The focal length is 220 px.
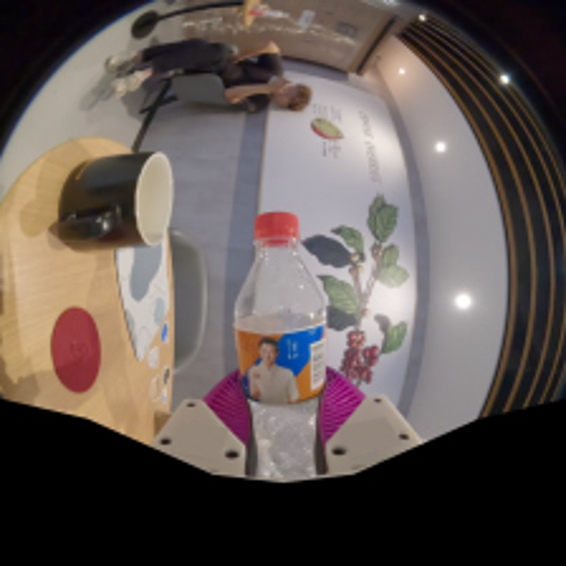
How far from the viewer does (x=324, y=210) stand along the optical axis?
4.325 feet

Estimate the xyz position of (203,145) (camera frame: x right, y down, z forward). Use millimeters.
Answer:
(-534, -917, 1200)

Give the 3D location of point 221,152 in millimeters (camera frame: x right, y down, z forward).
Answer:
(-405, -844, 1224)

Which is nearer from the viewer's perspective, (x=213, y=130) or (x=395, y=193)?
(x=213, y=130)

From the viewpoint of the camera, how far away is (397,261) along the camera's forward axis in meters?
1.42

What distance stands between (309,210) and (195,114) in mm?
1150

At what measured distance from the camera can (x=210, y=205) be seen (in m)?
1.22

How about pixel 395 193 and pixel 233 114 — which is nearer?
pixel 233 114

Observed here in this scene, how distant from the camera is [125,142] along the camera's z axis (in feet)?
3.17

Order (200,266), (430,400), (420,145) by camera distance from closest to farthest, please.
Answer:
(200,266) < (430,400) < (420,145)

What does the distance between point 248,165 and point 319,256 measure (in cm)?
73.3

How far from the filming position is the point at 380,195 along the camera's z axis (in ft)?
4.60

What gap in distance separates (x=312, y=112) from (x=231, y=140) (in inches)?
26.97

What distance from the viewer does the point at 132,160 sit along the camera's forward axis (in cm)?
12.8

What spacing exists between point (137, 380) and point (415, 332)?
1.75 metres

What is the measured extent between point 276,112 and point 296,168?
539mm

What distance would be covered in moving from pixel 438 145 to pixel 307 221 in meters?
1.44

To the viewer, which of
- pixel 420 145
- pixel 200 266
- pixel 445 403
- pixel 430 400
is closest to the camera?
pixel 200 266

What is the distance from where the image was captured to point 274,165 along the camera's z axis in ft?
4.16

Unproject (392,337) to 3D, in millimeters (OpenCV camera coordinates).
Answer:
(788, 396, 1415)

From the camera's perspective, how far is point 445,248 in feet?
4.43

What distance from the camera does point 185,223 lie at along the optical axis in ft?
3.91
